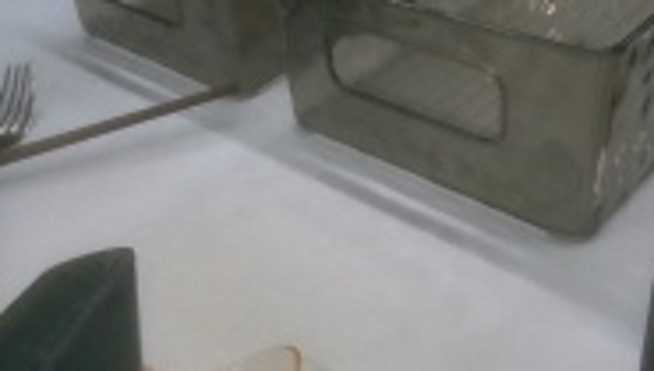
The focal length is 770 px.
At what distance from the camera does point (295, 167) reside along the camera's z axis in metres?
0.338

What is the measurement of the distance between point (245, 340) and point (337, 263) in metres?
0.047

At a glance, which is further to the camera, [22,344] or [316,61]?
[316,61]

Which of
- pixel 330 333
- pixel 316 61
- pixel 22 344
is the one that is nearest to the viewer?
pixel 22 344

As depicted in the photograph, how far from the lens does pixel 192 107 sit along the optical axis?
39.0 cm

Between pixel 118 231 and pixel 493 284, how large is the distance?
0.500 feet

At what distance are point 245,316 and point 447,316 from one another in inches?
2.75

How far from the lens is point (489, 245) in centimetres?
28.4

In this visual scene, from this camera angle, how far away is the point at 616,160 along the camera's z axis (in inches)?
10.50

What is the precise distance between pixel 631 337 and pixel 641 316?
11 millimetres

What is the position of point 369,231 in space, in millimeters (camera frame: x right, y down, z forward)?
(16, 18, 297)

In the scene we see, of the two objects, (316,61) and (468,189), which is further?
(316,61)

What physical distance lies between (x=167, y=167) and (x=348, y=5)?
0.373 ft

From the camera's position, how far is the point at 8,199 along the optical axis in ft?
1.125

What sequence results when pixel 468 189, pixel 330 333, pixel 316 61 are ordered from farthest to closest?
pixel 316 61
pixel 468 189
pixel 330 333

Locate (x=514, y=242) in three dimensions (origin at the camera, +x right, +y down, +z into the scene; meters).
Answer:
(0.069, 0.021, 0.283)

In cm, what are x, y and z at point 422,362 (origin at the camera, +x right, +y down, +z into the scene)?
(3.1, 5.7, 24.3)

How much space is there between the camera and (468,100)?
0.290 metres

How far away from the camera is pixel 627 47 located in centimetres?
23.6

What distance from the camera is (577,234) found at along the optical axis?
276 mm

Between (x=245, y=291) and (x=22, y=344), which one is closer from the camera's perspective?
(x=22, y=344)

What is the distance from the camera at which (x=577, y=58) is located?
0.775ft

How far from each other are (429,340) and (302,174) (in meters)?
0.108
